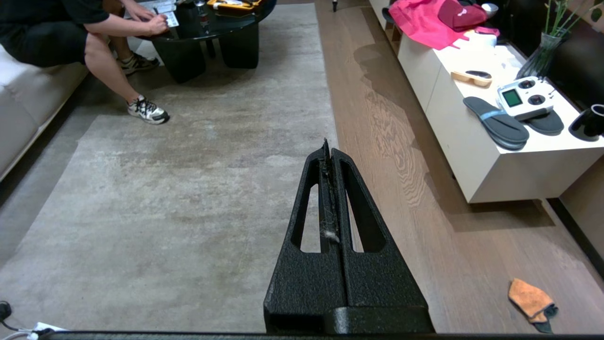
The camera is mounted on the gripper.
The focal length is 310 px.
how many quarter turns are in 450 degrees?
5 quarter turns
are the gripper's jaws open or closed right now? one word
closed
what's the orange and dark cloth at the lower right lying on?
the wooden floor
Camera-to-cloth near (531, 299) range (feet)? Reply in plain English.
Depth: 3.5 ft.
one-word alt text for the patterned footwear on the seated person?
sneakers
